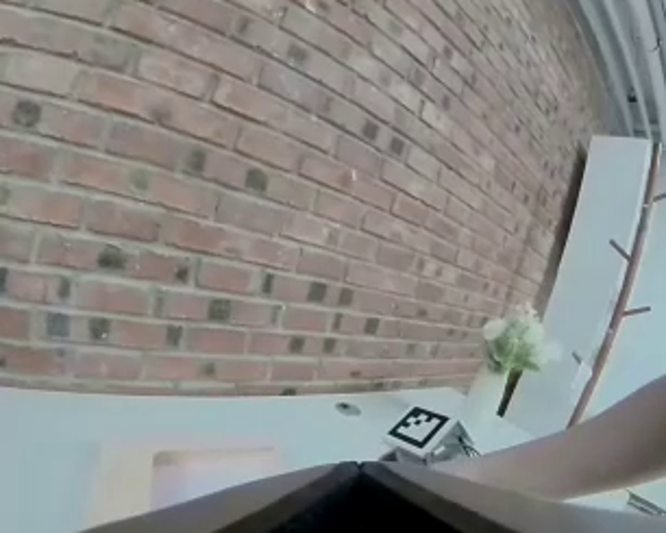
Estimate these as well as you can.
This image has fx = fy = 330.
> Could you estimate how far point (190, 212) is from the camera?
Its depth is about 20.2 in.
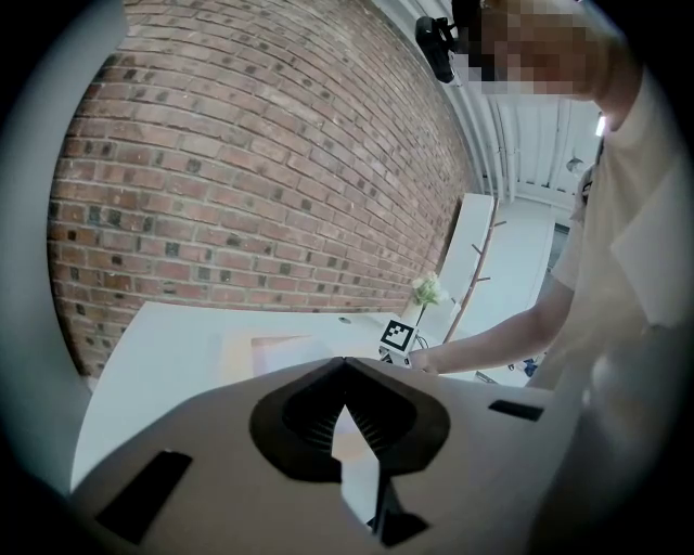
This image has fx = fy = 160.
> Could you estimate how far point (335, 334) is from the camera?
Its depth is about 22.9 in.
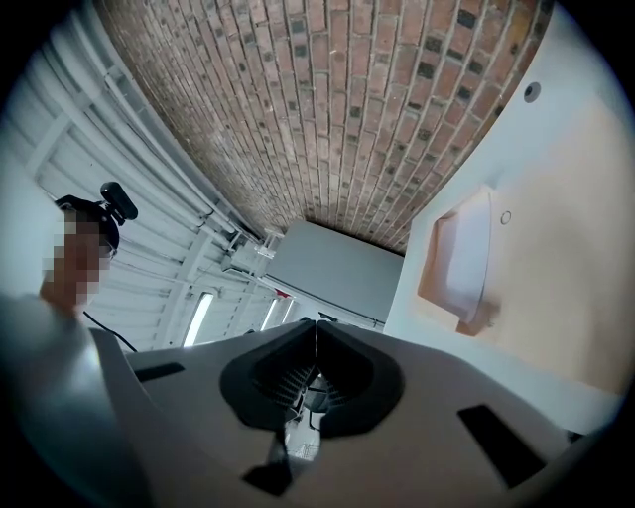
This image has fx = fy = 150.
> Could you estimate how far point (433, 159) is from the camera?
Its depth is about 16.0 in.
